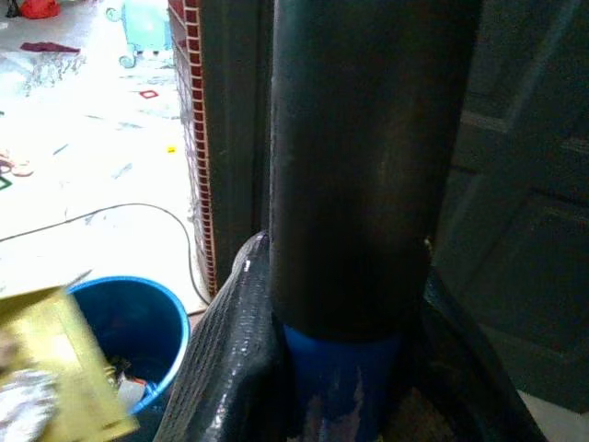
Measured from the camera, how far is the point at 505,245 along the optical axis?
0.641 metres

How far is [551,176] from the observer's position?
541mm

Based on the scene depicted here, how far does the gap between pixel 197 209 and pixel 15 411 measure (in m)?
0.461

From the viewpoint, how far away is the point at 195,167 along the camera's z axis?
2.313 feet

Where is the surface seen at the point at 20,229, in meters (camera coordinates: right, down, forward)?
(-0.797, 0.036, 1.073)

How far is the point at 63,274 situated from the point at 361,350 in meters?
1.118

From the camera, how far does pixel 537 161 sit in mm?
536

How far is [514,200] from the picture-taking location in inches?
23.00

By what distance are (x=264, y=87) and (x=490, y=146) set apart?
0.363m

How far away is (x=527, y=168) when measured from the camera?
54.6 cm

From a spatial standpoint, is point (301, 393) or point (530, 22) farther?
point (530, 22)

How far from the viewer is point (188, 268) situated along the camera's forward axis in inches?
40.44

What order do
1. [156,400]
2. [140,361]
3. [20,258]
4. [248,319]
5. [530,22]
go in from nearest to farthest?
[248,319], [530,22], [156,400], [140,361], [20,258]

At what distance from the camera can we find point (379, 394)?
6.4 centimetres

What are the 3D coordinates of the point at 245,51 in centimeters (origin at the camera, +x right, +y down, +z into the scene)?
(-7.7, -25.5, 56.9)

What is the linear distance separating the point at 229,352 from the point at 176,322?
0.681 m

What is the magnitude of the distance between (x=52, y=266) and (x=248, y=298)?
1.133 meters

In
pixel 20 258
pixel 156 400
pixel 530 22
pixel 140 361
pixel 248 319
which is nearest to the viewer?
pixel 248 319

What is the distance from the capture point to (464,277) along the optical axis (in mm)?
715

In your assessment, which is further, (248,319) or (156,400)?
(156,400)

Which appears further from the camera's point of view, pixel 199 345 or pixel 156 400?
pixel 156 400

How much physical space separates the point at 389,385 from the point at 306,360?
1.6 cm

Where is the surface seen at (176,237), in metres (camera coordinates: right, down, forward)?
(-0.354, 0.059, 1.104)
